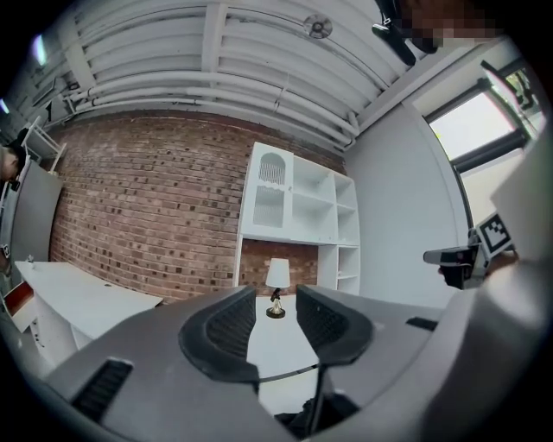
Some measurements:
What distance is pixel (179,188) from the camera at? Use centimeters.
91.6 cm
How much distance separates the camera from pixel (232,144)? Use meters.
1.168 m
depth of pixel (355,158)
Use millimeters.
1590 mm
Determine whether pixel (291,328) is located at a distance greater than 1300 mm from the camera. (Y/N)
N
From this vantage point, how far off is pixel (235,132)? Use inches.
47.9 in
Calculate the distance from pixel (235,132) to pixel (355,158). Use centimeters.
161.7 cm
